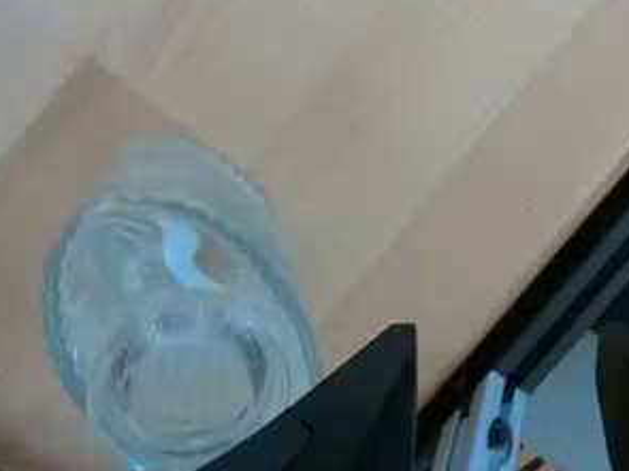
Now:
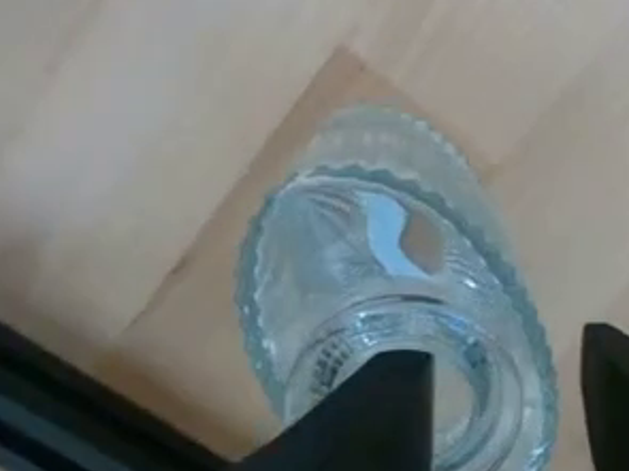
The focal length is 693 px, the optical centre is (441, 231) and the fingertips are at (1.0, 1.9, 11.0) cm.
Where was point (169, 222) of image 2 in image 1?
out of view
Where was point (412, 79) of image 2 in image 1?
[161, 90]
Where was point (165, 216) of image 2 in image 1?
out of view
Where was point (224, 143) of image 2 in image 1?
out of view
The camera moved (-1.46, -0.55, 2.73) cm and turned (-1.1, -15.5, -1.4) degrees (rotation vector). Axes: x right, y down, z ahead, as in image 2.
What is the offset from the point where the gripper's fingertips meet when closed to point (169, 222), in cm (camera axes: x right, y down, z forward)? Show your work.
In image 1: out of view, so can't triangulate
Depth ≈ 17.1 cm
Right of the camera = (x - centre x) · depth / focal length = (169 - 441) · 17.1 / 693 = -6.7 cm
Down from the camera = (y - centre y) · depth / focal length = (222 - 231) · 17.1 / 693 = -0.2 cm
Offset = (right, down, depth) - fingertips = (-6.7, -0.2, 17.1) - (1.0, 1.9, 11.0) = (-7.7, -2.1, 6.1) cm
Would closing now pinch that exact spot? no
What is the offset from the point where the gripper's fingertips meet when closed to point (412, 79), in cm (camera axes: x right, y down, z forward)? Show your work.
In image 1: (161, 90)
Lens distortion: small
Without the rotation = (161, 90) rotated by (1.1, 15.5, 1.4) degrees = (365, 82)
Disparity in x = 365 - 412 = -47 px
Pixels from centre = 365 - 441 = -76 px
Depth = (focal length · move right - pixels from centre · move ahead) / disparity = (693 · (-1.46) - (-76) · 2.73) / (-47) = (-1011.78 - (-207.48)) / (-47) = -804.3 / (-47) = 17.1 cm
Right of the camera = (x - centre x) · depth / focal length = (412 - 441) · 17.1 / 693 = -0.7 cm
Down from the camera = (y - centre y) · depth / focal length = (79 - 231) · 17.1 / 693 = -3.8 cm
Offset = (right, down, depth) - fingertips = (-0.7, -3.8, 17.1) - (1.0, 1.9, 11.0) = (-1.7, -5.7, 6.1) cm
Would closing now pinch that exact spot? no
